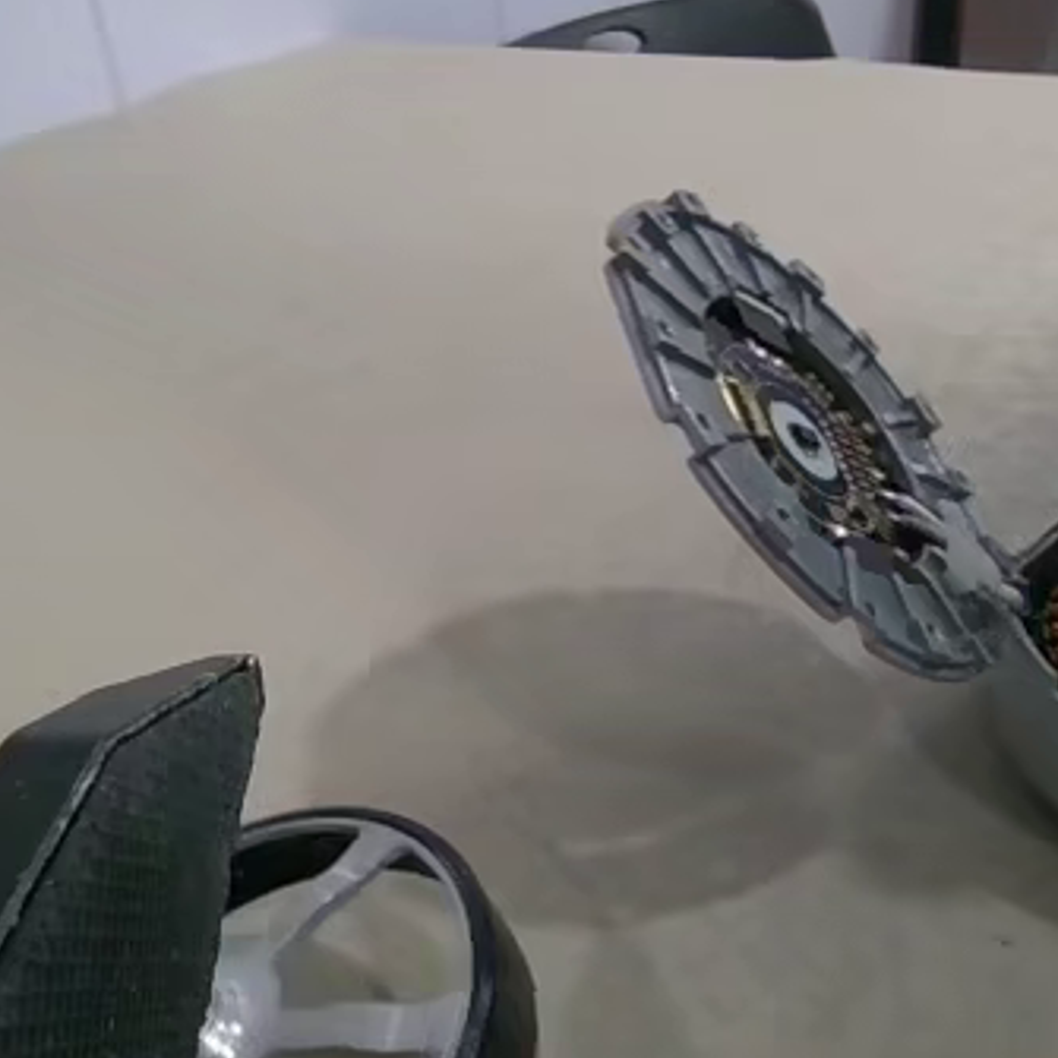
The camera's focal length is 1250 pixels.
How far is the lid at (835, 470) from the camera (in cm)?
19.3
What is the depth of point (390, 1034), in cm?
14.1
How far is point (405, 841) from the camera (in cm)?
15.8
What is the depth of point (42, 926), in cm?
6.5
